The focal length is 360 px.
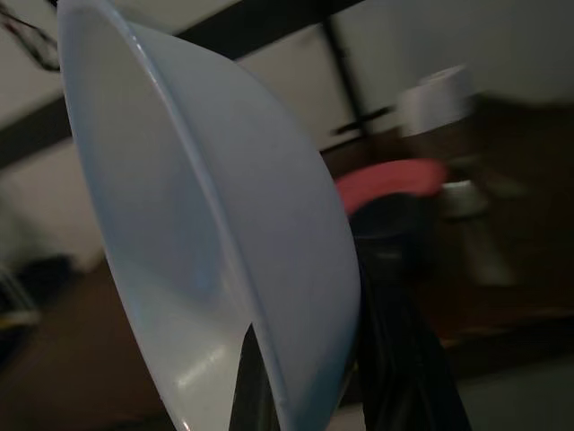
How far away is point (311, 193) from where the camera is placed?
7.1 centimetres

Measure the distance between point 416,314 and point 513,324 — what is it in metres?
0.27

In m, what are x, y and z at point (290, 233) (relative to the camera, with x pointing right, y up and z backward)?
(0.001, -0.003, -0.064)

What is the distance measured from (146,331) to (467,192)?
0.42 meters

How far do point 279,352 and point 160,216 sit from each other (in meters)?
0.14

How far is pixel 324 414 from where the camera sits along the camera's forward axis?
0.06 m

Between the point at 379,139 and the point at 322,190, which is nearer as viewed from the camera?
the point at 322,190

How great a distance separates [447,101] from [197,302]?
2.626 ft

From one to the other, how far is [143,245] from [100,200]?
0.03 meters

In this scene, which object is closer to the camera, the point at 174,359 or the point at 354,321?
the point at 354,321

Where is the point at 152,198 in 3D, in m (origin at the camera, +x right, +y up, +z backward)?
(-0.063, 0.007, -0.173)

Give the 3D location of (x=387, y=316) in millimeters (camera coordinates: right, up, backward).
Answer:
(19, -20, -70)

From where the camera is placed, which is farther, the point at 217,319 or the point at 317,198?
the point at 217,319

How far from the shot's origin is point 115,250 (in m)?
0.19

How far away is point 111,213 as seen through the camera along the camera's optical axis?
7.29 inches

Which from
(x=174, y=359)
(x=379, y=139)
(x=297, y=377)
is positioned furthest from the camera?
(x=379, y=139)

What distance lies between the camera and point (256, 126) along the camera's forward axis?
6.8 centimetres

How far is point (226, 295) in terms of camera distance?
0.607ft

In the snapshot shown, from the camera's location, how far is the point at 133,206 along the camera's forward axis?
0.18 metres

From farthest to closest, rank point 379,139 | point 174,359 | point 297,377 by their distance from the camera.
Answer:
1. point 379,139
2. point 174,359
3. point 297,377

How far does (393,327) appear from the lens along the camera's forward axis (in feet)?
0.23

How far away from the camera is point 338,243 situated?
0.07m

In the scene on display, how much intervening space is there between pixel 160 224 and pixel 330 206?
0.13 metres
